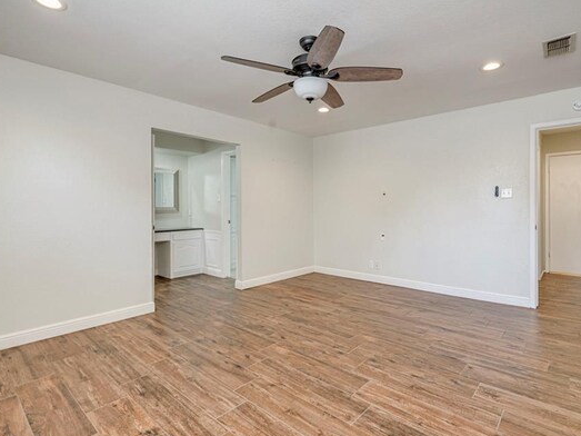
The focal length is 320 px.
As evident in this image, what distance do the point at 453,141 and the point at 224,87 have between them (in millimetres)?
3140

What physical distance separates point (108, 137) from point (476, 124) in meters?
4.51

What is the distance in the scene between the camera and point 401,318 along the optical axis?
3.52 meters

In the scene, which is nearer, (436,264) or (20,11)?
(20,11)

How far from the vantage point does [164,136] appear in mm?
5659

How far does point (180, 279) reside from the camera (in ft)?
18.6

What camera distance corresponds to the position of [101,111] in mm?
3482

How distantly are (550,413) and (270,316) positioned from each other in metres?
2.56

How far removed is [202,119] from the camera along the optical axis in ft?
14.2

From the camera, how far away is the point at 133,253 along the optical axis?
3.76m

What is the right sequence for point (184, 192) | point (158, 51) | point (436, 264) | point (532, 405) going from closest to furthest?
point (532, 405)
point (158, 51)
point (436, 264)
point (184, 192)

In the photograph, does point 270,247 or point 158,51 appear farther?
point 270,247

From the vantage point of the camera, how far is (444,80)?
10.7 ft

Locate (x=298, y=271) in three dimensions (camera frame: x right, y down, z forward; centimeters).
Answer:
(15, 99, 583)

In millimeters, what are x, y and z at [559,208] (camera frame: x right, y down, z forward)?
(4890, -170, 5571)

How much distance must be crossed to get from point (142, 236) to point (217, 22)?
2524 millimetres

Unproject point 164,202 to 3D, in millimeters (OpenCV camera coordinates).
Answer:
(-2401, -288, 6252)

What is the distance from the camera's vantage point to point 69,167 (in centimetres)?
330

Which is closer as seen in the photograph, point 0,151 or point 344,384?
point 344,384

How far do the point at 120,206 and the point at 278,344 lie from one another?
2316 millimetres

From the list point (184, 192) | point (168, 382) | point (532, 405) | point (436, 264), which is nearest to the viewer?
point (532, 405)

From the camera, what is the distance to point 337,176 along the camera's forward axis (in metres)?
5.78

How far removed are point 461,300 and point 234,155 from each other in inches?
164
